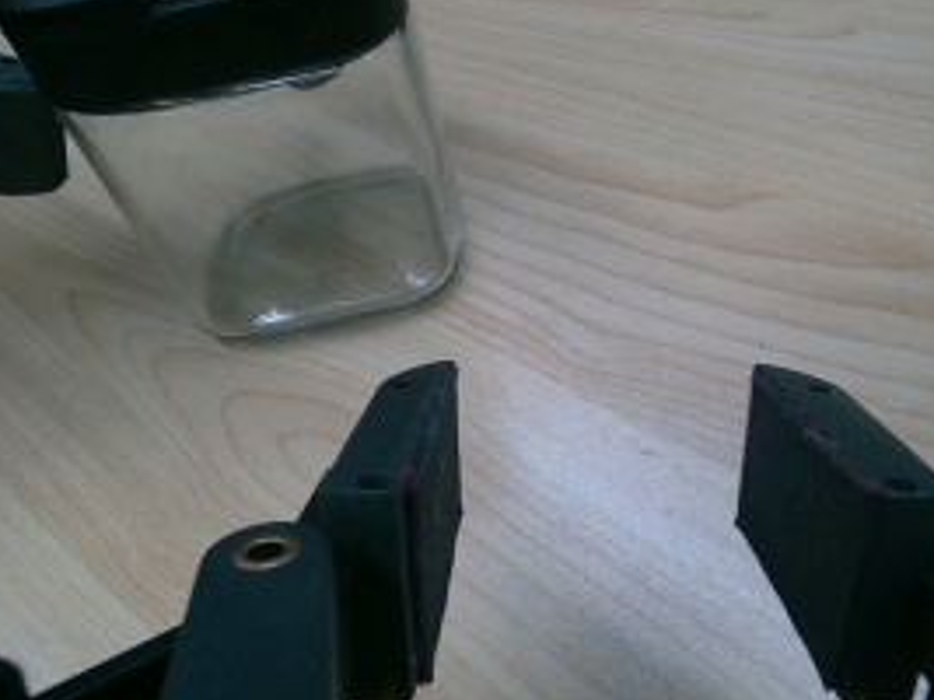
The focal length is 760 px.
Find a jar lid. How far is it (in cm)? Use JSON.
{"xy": [127, 43], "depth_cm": 13.0}
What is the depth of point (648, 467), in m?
0.154
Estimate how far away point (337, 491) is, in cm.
7.2
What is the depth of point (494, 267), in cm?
20.0
